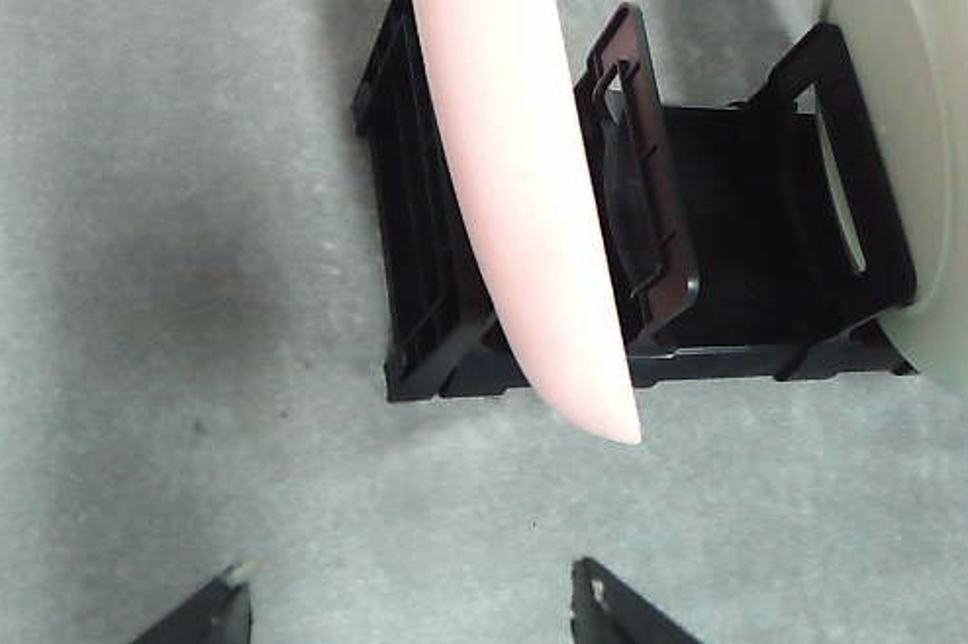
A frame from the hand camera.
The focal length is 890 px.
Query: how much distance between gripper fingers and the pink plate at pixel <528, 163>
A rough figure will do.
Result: roughly 0.09 m
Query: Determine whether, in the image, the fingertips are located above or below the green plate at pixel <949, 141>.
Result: below
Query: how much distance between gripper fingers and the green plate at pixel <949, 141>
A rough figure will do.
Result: roughly 0.22 m
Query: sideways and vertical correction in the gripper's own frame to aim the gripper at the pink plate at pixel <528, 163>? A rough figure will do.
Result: right 0.02 m and up 0.05 m
